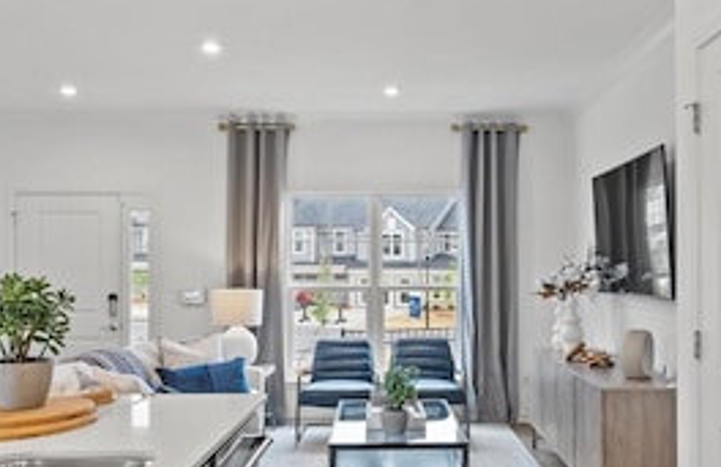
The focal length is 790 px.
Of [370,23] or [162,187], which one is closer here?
[370,23]

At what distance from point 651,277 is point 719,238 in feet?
7.44

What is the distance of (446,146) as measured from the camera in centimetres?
719

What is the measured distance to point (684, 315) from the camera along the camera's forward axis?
2665 mm

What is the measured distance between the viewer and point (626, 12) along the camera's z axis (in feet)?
14.4

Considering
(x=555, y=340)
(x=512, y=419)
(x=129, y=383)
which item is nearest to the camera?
(x=129, y=383)

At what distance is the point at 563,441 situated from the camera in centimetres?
472

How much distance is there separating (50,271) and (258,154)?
6.96 feet

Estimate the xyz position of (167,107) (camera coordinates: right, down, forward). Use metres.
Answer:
(-1.66, -1.08, 7.05)

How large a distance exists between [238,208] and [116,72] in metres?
1.68

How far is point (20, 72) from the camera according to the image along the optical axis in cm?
587

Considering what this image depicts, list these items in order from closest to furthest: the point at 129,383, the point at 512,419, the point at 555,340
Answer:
the point at 129,383 → the point at 555,340 → the point at 512,419

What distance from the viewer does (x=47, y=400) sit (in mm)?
2228

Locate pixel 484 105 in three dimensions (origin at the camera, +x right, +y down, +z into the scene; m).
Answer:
(1.08, -1.08, 6.74)

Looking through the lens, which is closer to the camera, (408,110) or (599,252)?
(599,252)

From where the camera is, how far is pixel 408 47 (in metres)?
5.06

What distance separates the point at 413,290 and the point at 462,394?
147 cm

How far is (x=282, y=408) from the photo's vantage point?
274 inches

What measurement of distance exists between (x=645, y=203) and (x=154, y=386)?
318 cm

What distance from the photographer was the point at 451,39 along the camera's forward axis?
489 cm

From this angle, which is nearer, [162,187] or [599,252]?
[599,252]

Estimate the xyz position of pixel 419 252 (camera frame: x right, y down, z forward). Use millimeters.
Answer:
(556, 184, 7232)

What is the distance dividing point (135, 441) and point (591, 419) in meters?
2.72
